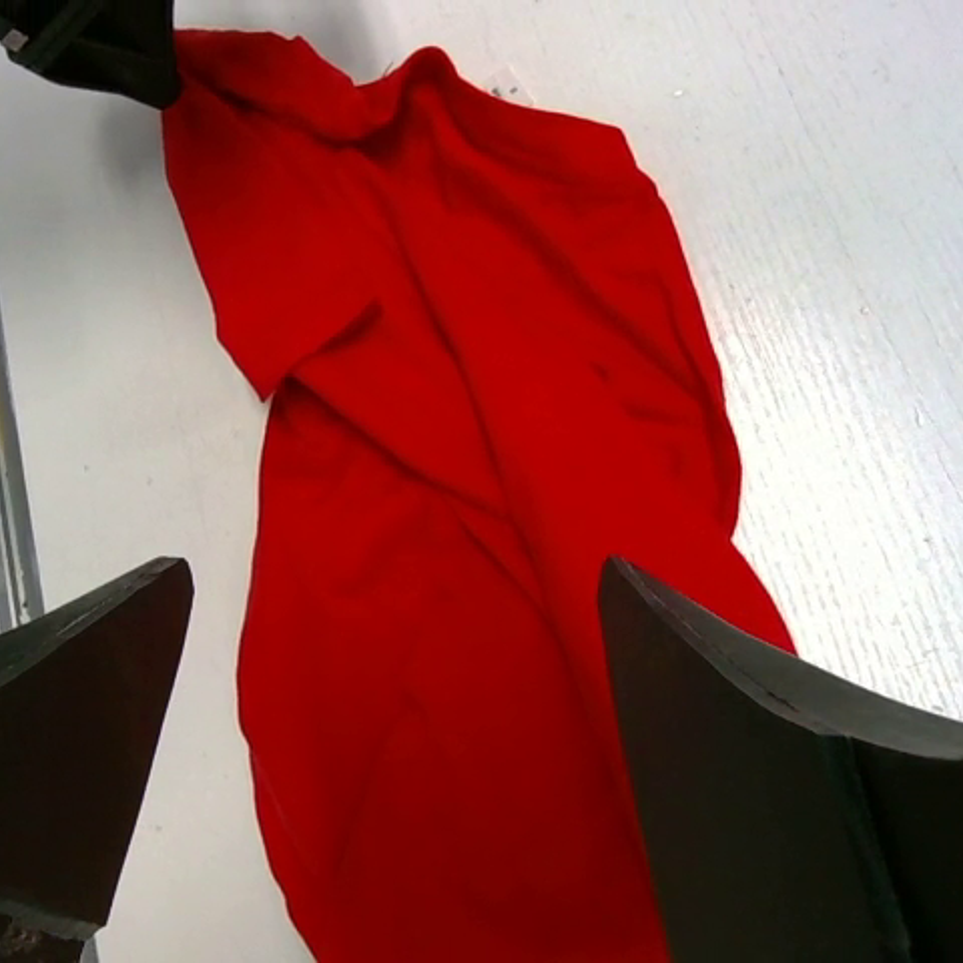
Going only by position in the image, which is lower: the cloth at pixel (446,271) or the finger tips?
The finger tips.
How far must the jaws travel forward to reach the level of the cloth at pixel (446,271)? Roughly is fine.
8 inches.
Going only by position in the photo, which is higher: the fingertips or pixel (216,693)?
The fingertips.
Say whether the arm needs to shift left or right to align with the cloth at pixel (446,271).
Right.
